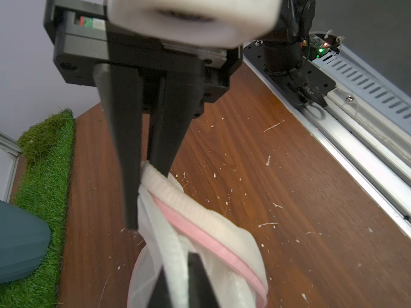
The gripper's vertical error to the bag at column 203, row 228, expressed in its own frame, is 10 mm up.
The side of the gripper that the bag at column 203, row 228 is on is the right.
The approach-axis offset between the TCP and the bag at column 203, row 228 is 7 mm.
